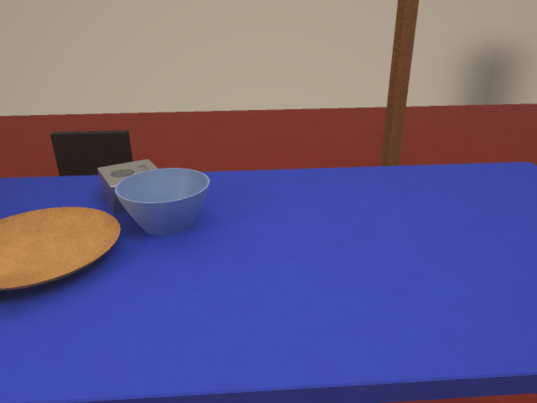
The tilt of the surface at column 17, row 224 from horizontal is 29°.
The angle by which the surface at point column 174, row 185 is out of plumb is 25°.
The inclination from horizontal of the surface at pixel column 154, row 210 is 70°.
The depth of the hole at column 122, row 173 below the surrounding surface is 0.9 centimetres.
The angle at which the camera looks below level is 24°.
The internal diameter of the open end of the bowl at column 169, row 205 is 14.5 centimetres.
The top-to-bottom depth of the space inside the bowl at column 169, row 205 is 6.8 centimetres.
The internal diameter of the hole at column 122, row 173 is 4.3 centimetres.
